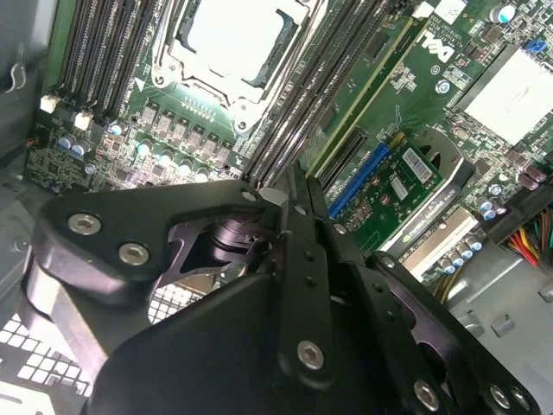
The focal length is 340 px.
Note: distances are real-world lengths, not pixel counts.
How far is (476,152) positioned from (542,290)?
9.7cm

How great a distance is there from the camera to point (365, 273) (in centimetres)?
10.2

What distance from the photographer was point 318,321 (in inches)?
2.92

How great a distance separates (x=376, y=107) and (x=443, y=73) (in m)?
0.042

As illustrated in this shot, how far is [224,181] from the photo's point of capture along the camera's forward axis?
120 mm

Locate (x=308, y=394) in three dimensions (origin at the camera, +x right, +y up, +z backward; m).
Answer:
(0.006, -0.034, -0.060)

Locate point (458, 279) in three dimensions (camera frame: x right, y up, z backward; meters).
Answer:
(0.149, -0.061, -0.276)

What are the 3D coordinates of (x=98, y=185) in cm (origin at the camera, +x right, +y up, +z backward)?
(-12.8, 1.4, -24.7)

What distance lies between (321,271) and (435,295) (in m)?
0.230

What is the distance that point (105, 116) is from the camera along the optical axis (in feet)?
0.686

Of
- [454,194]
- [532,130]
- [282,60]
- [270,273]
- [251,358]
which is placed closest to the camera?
[251,358]

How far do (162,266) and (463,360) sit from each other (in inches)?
3.26

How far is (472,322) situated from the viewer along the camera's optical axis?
9.68 inches

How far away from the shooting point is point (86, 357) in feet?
0.216

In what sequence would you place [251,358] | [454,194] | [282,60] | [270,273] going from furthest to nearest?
[282,60] → [454,194] → [270,273] → [251,358]

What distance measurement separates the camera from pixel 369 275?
101 mm

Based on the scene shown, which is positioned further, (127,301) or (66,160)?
(66,160)

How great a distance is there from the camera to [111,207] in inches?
3.22

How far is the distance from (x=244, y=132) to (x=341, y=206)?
0.084m

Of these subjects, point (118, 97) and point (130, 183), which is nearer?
point (118, 97)

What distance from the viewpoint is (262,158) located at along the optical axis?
230mm

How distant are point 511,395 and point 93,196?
11.3 centimetres

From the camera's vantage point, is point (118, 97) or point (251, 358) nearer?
point (251, 358)
